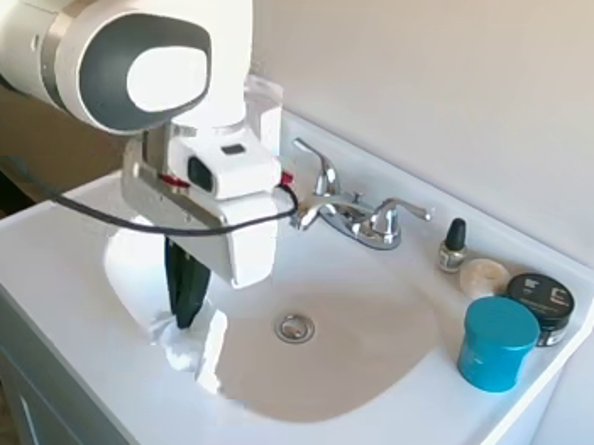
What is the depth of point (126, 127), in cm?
46.4
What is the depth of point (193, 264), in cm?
60.7
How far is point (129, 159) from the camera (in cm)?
65.0
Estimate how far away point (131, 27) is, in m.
0.439
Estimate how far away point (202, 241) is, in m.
0.568
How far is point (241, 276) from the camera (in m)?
0.536
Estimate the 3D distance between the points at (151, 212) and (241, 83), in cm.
16.6
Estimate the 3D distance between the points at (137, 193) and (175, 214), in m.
0.070
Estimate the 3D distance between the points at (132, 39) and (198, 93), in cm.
7.1
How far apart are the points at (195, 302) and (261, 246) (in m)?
0.135
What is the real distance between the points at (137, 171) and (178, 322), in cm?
15.2
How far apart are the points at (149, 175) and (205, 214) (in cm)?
9.6
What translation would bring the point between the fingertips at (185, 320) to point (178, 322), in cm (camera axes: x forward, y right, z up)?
-1.1, -0.5, 0.1
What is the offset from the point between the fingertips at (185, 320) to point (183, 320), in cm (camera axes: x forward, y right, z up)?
-1.5, 0.0, 0.3
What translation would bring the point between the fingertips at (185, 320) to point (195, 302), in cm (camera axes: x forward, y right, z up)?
-1.9, 1.2, 2.2
